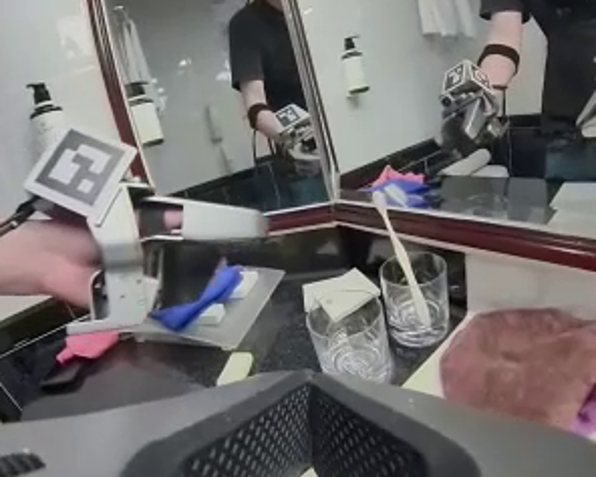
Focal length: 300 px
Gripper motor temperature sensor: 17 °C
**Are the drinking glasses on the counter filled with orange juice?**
No, the glasses are clear and hold no orange juice.

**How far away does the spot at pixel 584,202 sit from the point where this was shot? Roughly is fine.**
51 cm

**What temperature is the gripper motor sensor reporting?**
17 °C

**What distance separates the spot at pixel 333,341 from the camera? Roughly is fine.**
28 cm

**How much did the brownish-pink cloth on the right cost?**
I can't tell the cloth's price from a photo.

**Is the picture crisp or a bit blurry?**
A bit blurry.

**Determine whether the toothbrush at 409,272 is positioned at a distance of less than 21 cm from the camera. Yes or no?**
no

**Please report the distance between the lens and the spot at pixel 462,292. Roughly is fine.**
35 cm

